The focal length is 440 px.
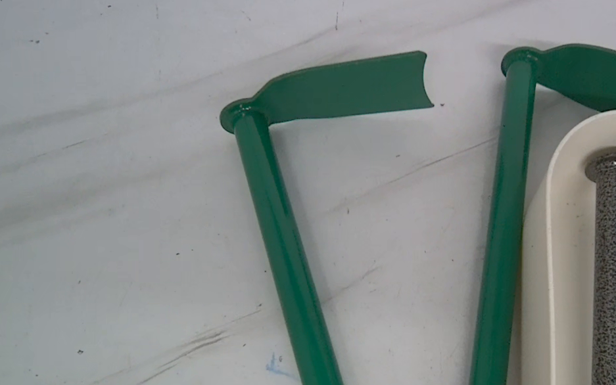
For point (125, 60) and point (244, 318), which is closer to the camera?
point (244, 318)

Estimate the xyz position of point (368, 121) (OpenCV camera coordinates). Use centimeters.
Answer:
(4.6, -4.6, 32.1)

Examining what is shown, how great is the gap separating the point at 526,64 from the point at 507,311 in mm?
165

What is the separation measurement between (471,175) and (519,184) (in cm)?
3.6

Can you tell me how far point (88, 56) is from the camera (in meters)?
0.37

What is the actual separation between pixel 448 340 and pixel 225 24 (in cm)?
26.9

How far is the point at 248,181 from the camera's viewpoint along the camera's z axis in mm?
295

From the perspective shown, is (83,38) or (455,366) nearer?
(455,366)

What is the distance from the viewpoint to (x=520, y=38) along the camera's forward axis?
333 millimetres

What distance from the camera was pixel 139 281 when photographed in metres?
0.30

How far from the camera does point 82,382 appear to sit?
0.28m

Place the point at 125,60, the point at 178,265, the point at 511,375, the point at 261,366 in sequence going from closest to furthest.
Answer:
1. the point at 511,375
2. the point at 261,366
3. the point at 178,265
4. the point at 125,60

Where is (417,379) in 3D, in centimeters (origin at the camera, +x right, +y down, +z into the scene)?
(6.6, 10.6, 24.9)

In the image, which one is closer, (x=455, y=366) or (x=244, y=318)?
(x=455, y=366)

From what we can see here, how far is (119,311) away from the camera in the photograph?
292mm

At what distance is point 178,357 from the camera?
0.28 meters

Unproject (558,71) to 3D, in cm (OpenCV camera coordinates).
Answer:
(17.7, -8.0, 29.4)

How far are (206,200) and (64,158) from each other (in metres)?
0.10

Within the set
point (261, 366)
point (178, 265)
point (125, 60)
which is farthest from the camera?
point (125, 60)

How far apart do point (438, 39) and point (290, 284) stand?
21.0cm

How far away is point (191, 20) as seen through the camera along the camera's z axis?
1.221ft

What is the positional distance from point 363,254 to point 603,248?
147 mm

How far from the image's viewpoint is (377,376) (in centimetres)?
25.3
